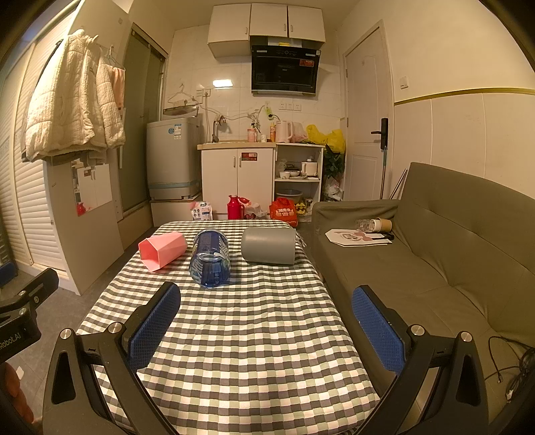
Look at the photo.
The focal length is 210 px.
So the gripper opens to 1 inch. Is the blue bottle narrow enough for it?
Options: Yes | No
=> No
Going from the matte grey cylinder at pixel (262, 245) to the blue bottle at pixel (210, 262), what are the camera-frame left/right, up/down and forward/back distances?
Options: right: 3 inches, down: 1 inch and back: 3 inches | left: 3 inches, up: 1 inch and back: 3 inches | left: 3 inches, down: 1 inch and back: 3 inches | right: 3 inches, up: 1 inch and back: 3 inches
=> left: 3 inches, down: 1 inch and back: 3 inches
